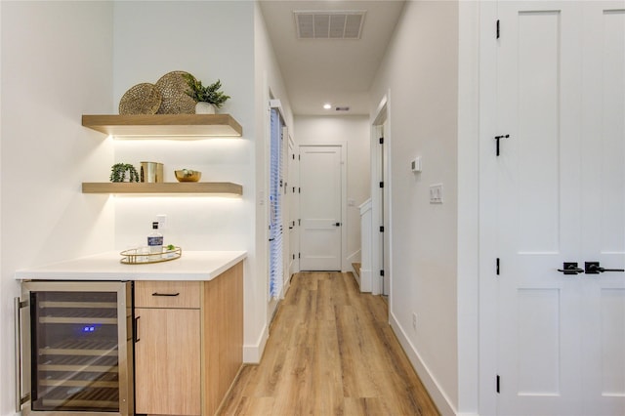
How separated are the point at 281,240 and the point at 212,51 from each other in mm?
2141

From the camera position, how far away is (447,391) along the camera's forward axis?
5.42 ft

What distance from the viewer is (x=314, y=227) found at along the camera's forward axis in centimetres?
544

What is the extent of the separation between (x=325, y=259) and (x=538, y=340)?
13.2 ft

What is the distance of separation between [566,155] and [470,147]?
1.63ft

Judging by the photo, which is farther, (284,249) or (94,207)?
(284,249)

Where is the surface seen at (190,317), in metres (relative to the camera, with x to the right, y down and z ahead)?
(-0.65, 0.59, 1.57)

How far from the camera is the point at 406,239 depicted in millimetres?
2445

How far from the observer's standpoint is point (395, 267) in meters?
2.84

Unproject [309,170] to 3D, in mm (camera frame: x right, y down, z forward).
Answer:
(-63, -697, 5434)

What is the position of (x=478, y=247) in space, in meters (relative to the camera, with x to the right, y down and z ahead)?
(0.87, 0.21, 1.54)

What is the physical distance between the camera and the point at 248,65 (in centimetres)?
226

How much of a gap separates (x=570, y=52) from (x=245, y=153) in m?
2.02

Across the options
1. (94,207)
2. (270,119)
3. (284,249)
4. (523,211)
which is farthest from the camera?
(284,249)

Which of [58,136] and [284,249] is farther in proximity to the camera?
[284,249]

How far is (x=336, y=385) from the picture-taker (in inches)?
79.2

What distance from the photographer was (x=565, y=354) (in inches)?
60.6

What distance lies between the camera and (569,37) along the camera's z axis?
4.95 ft

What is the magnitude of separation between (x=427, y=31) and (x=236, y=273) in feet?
7.10

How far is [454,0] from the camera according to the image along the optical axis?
1.59 m

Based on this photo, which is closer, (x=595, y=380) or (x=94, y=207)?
(x=595, y=380)

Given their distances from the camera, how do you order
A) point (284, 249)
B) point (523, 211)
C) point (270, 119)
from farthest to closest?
point (284, 249)
point (270, 119)
point (523, 211)

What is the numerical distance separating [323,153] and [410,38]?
3.12 m
